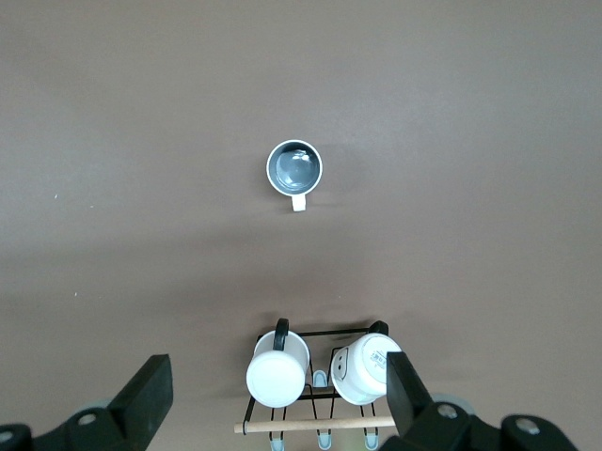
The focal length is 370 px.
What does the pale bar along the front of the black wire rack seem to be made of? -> Wood
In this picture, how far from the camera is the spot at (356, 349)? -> 537 mm
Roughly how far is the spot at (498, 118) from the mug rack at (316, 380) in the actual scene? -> 514 mm
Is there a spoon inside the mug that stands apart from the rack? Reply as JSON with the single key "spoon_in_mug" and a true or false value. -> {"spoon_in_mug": false}
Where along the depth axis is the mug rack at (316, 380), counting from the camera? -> 543 mm
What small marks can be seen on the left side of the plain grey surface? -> A few tiny white specks
